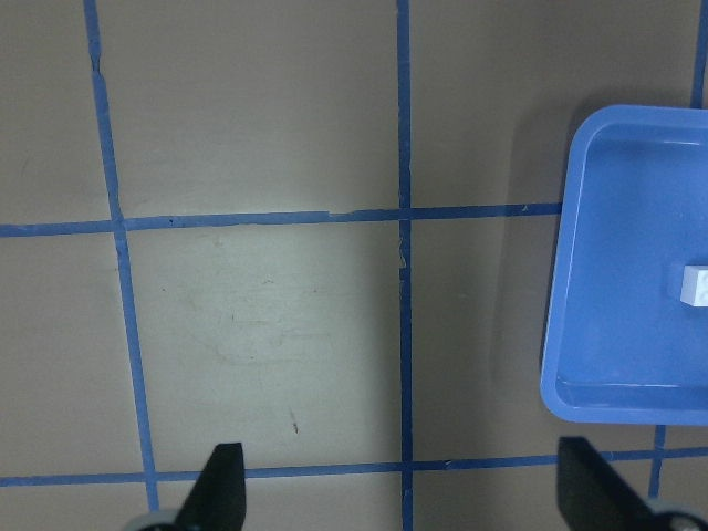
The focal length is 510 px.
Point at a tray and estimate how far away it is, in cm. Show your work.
Position in the image: (586, 333)
Edge pixels: (623, 105), (623, 423)
Span in the image = 423 - 105 = 318 px
Real span ≈ 26.7 cm
Distance from the camera = focal length · real span / span in the image = 510 · 26.7 / 318 = 42.8 cm
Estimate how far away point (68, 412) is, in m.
0.470
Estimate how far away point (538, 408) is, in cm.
47.8
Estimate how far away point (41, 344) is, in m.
0.456
